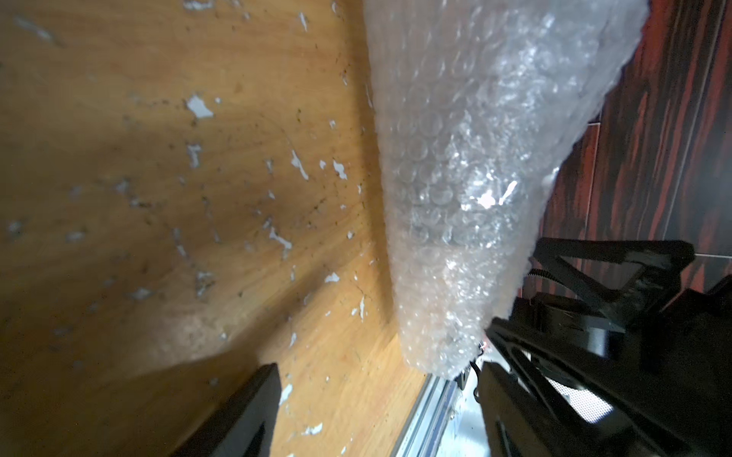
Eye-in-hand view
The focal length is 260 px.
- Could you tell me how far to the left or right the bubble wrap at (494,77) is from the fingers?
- 1.6 inches to the right, roughly.
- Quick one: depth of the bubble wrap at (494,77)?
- Close to 3.4 inches.
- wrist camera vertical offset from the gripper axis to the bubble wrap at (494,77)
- Nudge it 3.6 inches up.
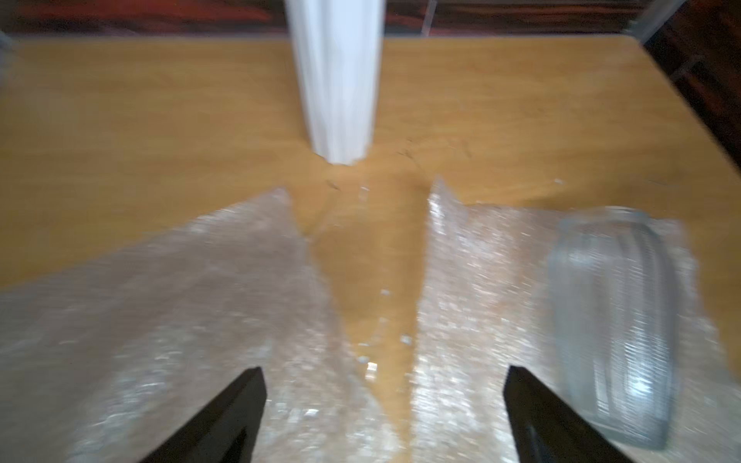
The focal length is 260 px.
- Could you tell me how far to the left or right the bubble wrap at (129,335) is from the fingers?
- 9.3 inches to the left, roughly.
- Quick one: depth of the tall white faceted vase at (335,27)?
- Close to 7.3 inches.
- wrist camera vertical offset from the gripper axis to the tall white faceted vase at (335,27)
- Nudge it 5.0 inches up.
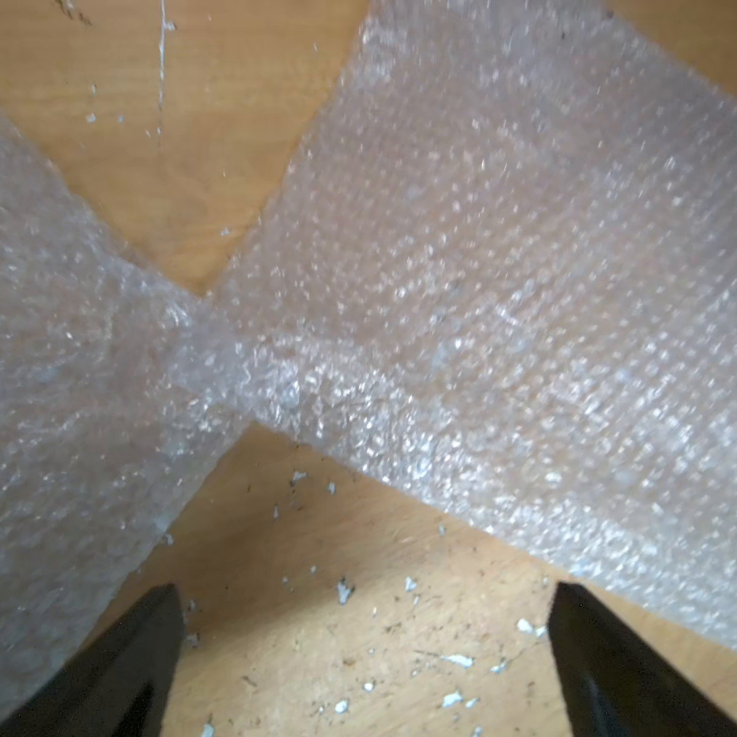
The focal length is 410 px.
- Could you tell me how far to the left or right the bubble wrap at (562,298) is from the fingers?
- 4.2 inches to the right, roughly.
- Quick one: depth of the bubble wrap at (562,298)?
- Close to 8.2 inches.
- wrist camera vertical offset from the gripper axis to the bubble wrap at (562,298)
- Nudge it 0.9 inches up.
